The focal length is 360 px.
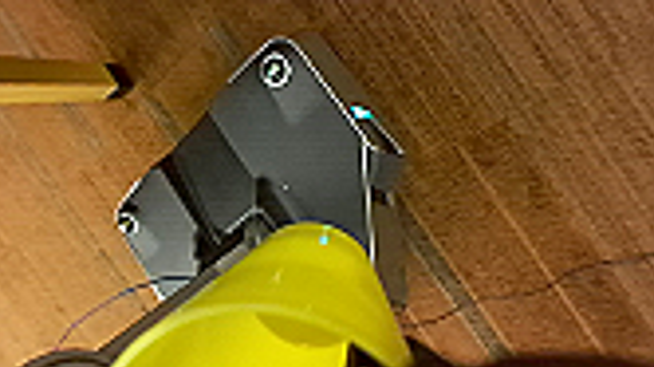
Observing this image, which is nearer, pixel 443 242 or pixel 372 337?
pixel 372 337

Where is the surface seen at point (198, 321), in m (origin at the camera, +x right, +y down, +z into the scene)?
(-0.047, 0.051, 0.129)

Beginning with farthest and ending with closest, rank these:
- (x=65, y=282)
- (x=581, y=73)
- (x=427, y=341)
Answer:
(x=65, y=282) > (x=427, y=341) > (x=581, y=73)

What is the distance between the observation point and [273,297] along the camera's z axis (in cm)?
10.9

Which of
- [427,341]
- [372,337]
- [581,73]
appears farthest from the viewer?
[427,341]

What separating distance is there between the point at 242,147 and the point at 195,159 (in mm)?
172

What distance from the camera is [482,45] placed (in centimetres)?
76.5

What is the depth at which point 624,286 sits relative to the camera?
80.9 centimetres

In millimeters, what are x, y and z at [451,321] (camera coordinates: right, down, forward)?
(338, 377, 966)

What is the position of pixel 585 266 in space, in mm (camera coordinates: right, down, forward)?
(599, 193, 824)

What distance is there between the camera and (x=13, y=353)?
70.72 inches

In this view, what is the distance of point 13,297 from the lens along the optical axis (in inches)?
64.71

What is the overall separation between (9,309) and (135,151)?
4.117ft

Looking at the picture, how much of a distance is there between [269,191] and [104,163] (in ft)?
2.799

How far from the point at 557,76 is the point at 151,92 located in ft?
3.478

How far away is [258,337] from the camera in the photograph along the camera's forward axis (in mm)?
145

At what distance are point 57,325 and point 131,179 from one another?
950mm

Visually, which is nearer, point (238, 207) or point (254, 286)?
point (254, 286)

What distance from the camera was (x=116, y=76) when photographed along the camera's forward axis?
1094mm

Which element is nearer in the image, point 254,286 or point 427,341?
point 254,286

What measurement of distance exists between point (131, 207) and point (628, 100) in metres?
1.107

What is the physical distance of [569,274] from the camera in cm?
83.9

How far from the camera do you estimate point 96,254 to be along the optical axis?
1363 millimetres
